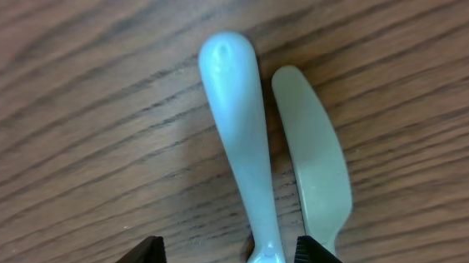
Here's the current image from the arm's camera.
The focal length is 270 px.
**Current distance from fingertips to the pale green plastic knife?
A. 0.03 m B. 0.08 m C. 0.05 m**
C

